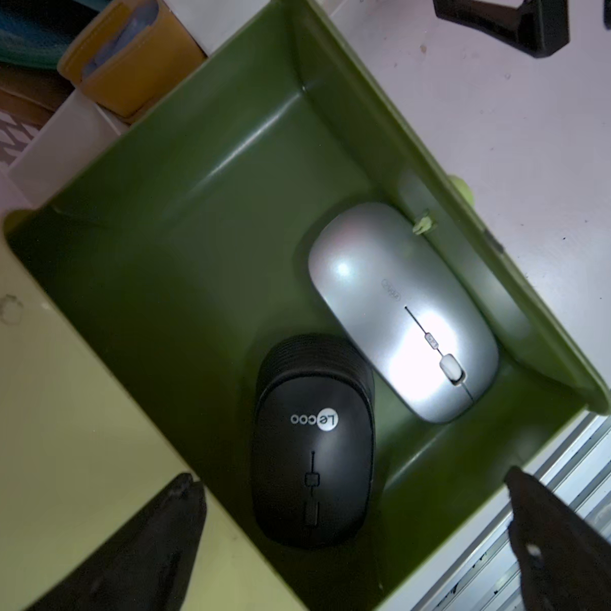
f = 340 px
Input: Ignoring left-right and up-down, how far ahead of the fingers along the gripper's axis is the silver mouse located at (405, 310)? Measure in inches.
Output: 3.1 inches
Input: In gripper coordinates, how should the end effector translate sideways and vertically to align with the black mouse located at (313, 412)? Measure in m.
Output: left by 0.016 meters / down by 0.023 meters
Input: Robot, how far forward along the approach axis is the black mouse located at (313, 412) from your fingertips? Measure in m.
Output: 0.054 meters
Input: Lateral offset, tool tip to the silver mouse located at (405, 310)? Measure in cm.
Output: right by 2.6 centimeters
